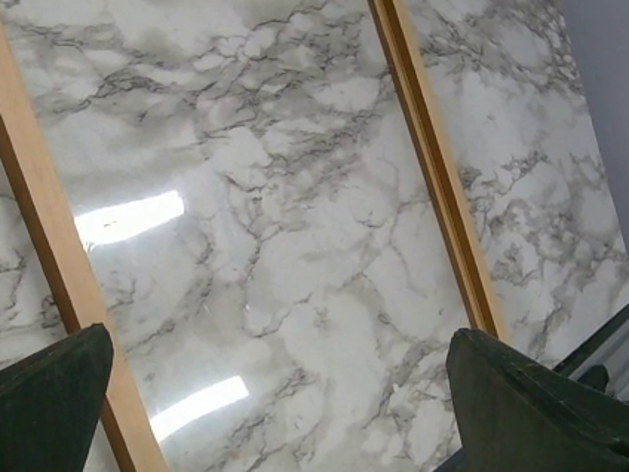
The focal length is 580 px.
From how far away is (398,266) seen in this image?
446mm

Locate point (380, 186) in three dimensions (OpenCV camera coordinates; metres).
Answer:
(0.051, -0.038, 0.450)

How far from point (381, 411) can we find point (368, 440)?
0.02 m

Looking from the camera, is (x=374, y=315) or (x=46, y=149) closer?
(x=46, y=149)

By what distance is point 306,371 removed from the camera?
36.7 centimetres

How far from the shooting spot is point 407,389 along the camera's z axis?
427 mm

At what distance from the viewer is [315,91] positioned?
1.388 ft

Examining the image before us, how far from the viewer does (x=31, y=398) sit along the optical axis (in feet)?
0.34

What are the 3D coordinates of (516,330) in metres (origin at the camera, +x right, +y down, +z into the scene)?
(0.191, 0.089, 0.544)

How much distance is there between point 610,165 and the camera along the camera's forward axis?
770 millimetres

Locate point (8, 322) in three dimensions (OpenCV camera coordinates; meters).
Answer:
(-0.139, 0.039, 0.259)

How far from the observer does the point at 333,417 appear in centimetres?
37.5

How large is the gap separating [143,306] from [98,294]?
0.04 metres

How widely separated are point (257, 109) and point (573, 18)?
565mm

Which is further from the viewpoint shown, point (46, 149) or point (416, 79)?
point (416, 79)

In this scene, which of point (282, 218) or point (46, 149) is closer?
point (46, 149)

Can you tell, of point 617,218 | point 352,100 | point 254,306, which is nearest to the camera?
point 254,306

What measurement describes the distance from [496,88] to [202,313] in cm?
41.9

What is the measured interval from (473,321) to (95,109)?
1.121ft

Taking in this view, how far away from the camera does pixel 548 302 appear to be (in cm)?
59.4

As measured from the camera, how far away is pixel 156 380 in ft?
0.98

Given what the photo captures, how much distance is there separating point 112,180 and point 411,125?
26.6 cm

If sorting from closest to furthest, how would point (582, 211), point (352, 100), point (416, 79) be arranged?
point (352, 100), point (416, 79), point (582, 211)
